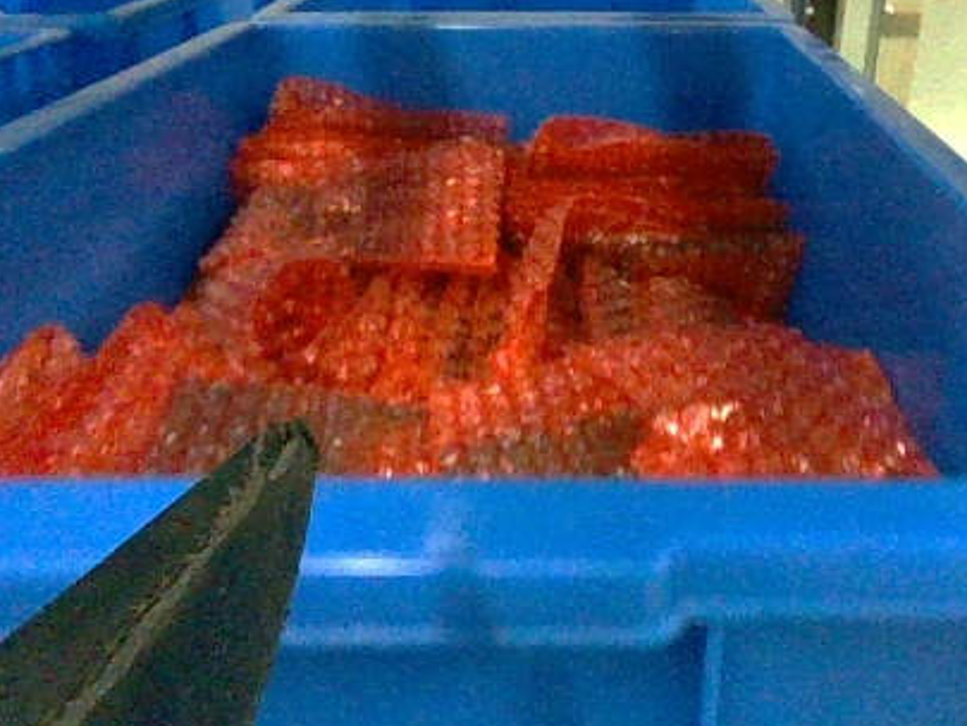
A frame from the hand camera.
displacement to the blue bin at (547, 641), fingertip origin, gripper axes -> left by 0.7 in, down by 2.2 in and forward by 0.8 in
